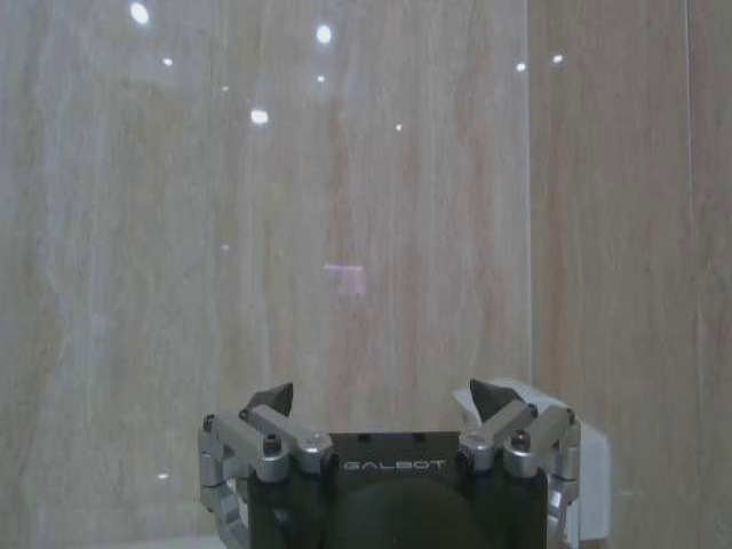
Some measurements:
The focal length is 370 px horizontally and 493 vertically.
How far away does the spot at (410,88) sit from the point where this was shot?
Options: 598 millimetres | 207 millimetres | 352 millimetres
598 millimetres
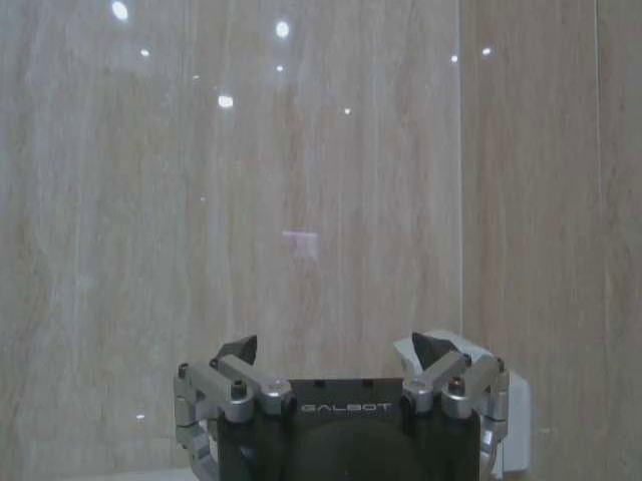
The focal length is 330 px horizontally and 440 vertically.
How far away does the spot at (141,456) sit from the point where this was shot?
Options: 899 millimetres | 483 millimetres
483 millimetres
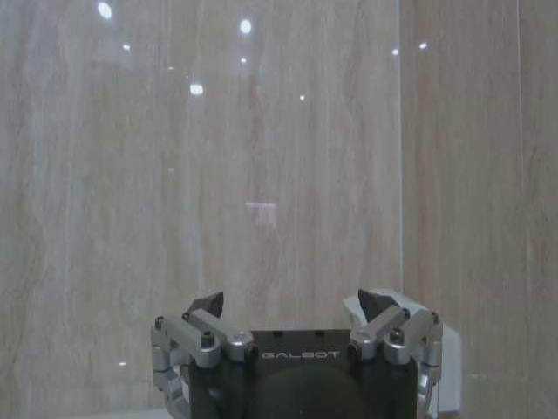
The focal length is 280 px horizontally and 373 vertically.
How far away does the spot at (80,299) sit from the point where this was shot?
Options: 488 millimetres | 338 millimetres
488 millimetres
